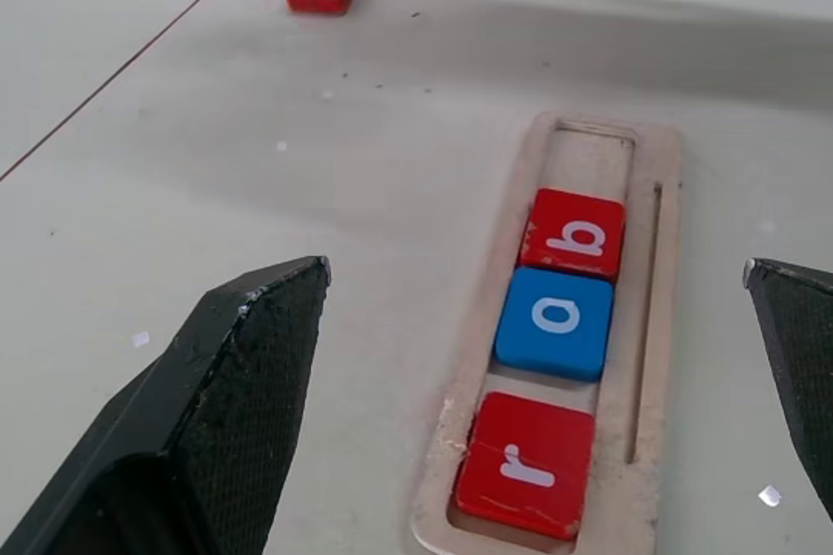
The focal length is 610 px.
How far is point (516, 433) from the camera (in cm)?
15.9
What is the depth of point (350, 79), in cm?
25.9
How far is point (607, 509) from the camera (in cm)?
15.0
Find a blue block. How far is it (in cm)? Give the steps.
Location: (553, 329)
Opposite edges: (502, 313), (607, 333)
Size in the image = sqrt((607 - 502)^2 + (333 - 313)^2) = 107 px
Physical size: about 3.1 cm
Distance = focal length * physical size / size in the image = 610 * 3.1 / 107 = 17.7 cm
